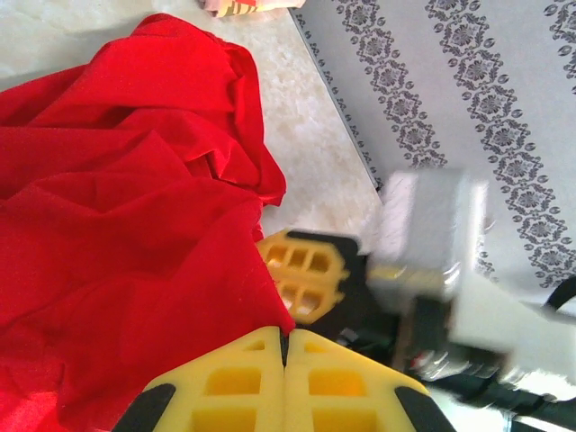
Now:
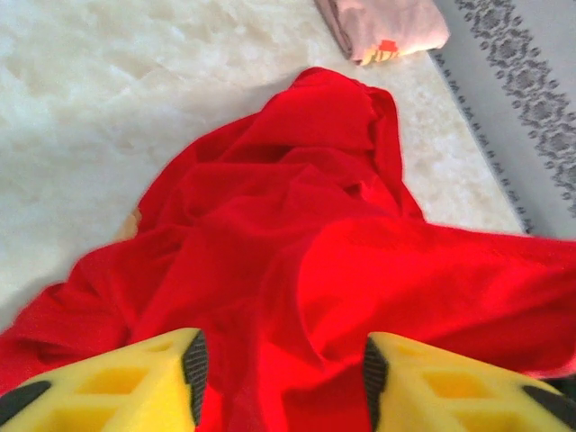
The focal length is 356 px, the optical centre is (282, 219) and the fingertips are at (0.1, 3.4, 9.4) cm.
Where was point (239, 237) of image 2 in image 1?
[60, 222]
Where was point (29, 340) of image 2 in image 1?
out of view
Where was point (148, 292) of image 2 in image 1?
out of view
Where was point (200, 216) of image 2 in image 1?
[7, 198]
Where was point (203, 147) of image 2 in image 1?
[10, 105]
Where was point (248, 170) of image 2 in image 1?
[74, 136]
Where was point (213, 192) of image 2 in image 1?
[26, 164]
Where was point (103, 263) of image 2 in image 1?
out of view
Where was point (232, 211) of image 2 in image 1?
[49, 190]
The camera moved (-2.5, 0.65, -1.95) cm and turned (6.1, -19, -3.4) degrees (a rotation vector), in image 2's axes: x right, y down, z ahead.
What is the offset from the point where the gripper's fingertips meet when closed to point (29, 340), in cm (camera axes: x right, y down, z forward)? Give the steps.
Match in image 1: out of view, so can't triangulate
Depth ≈ 21.9 cm
Right of the camera ≈ -15.8 cm
Down from the camera ≈ 7.6 cm
Offset = (right, down, depth) - fingertips = (-15.8, 7.6, 21.9) - (0.1, 3.4, 9.4) = (-15.9, 4.2, 12.5) cm
Between the fingers? no
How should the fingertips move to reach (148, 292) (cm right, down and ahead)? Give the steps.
Match in image 1: out of view, so can't triangulate
Depth ≈ 23.9 cm
Right of the camera = (x - centre x) × depth / focal length = (148 - 282) × 23.9 / 356 = -9.0 cm
Down from the camera = (y - centre y) × depth / focal length = (292 - 219) × 23.9 / 356 = 4.9 cm
Offset = (right, down, depth) - fingertips = (-9.0, 4.9, 23.9) - (0.1, 3.4, 9.4) = (-9.1, 1.5, 14.5) cm
Between the fingers? no
